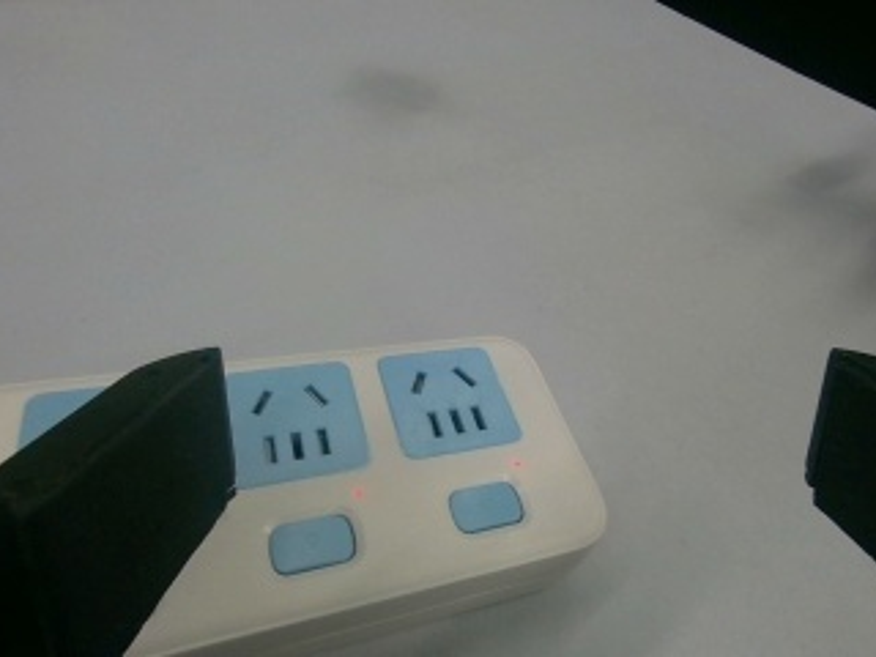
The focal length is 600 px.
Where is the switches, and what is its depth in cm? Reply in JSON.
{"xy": [310, 543], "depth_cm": 13.3}
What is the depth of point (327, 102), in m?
0.322
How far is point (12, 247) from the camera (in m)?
0.209
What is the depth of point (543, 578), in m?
0.156
